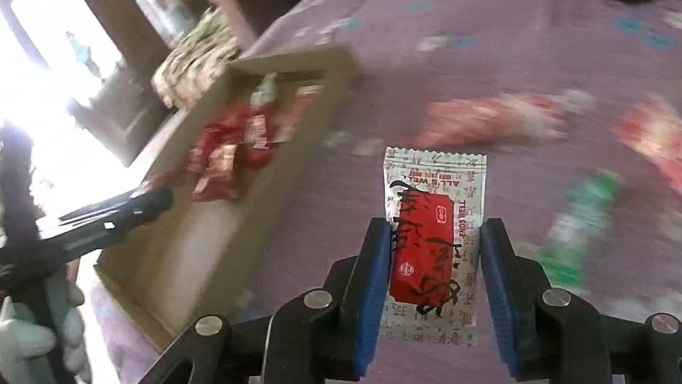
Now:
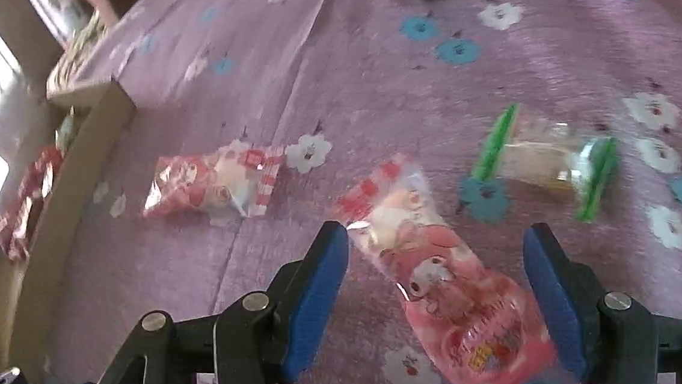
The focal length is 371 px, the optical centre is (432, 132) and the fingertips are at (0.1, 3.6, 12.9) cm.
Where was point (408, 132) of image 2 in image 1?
[644, 89]
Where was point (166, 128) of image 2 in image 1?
[414, 87]
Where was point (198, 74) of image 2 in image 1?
[440, 47]
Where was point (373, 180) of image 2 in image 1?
[641, 109]
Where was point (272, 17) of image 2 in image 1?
[497, 9]
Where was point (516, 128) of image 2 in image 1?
out of view
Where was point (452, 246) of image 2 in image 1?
out of view
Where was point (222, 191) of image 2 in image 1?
[519, 123]
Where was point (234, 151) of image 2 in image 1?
[519, 96]
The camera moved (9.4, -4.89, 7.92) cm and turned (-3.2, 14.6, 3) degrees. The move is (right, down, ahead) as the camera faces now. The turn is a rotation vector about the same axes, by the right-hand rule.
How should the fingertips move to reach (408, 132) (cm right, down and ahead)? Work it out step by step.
In image 1: (644, 89)
Lens distortion: too large to triangulate
Depth ~ 17.1 cm
Right of the camera = (x - centre x) * depth / focal length = (408 - 432) * 17.1 / 371 = -1.1 cm
Down from the camera = (y - centre y) * depth / focal length = (132 - 132) * 17.1 / 371 = 0.0 cm
From the fingertips = (right, down, depth) - fingertips = (-1.1, 0.0, 17.1) - (0.1, 3.6, 12.9) = (-1.2, -3.6, 4.2) cm
Between the fingers? no
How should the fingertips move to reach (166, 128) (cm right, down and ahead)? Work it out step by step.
In image 1: (414, 87)
Lens distortion: too large to triangulate
Depth ~ 21.1 cm
Right of the camera ~ -18.7 cm
Down from the camera ~ -0.3 cm
From the fingertips = (right, down, depth) - fingertips = (-18.7, -0.3, 21.1) - (0.1, 3.6, 12.9) = (-18.8, -3.9, 8.2) cm
Between the fingers? no
